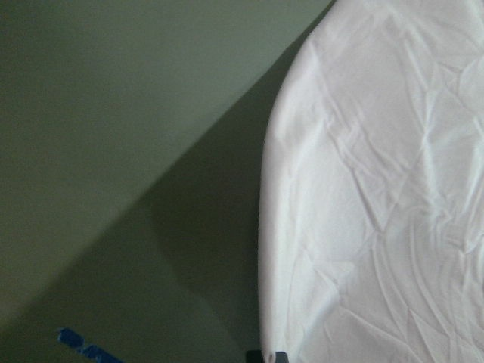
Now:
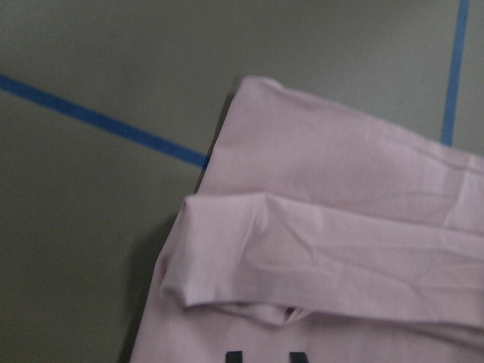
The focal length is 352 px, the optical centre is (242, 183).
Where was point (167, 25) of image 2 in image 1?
out of view
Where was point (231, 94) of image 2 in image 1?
out of view
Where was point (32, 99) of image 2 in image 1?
out of view
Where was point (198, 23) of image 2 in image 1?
out of view
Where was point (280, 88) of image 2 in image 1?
out of view
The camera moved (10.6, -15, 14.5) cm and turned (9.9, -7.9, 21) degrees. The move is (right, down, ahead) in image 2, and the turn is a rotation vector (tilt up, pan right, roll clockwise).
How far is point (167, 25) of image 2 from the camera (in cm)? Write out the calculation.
Same point in image 1: out of view, so can't triangulate
Depth ≈ 26.2 cm
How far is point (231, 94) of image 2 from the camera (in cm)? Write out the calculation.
Same point in image 1: out of view, so can't triangulate
Depth ≈ 25.5 cm
